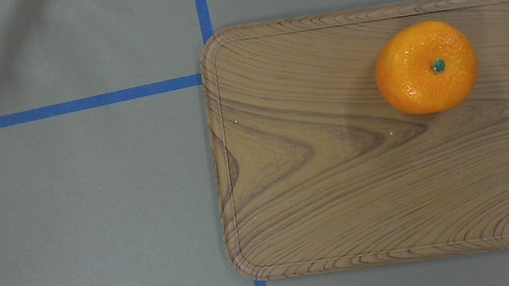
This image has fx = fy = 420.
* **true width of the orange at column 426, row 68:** 73mm
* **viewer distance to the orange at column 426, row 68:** 306mm
